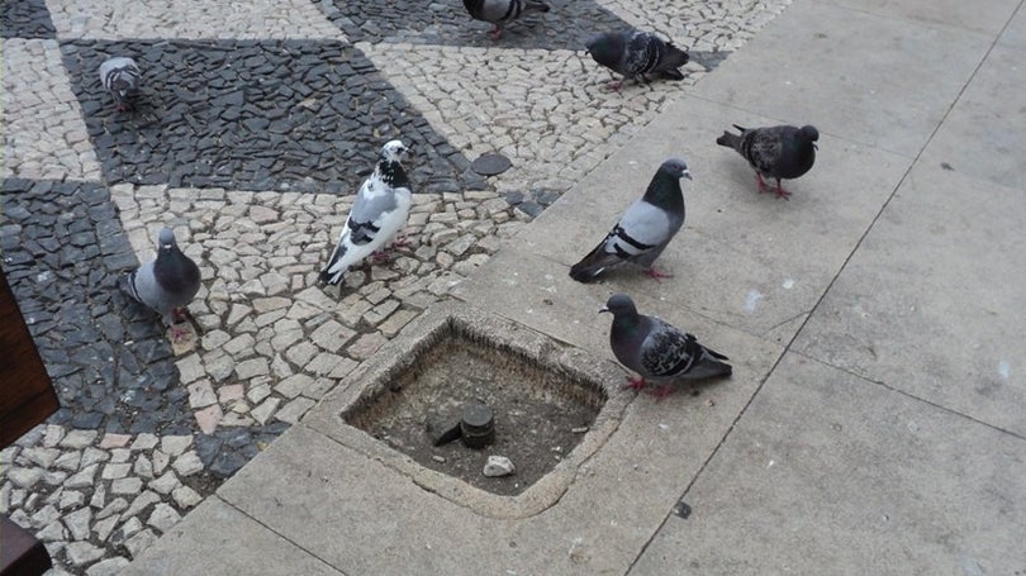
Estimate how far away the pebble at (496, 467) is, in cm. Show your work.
Edges: (482, 468), (515, 468)
Physical size ≈ 15.6 cm
Apparent size = 515 − 482 = 33 px
Focal length ≈ 950 px
Distance = focal length × physical size ÷ apparent size = 950 × 15.6 ÷ 33 = 449.1 cm
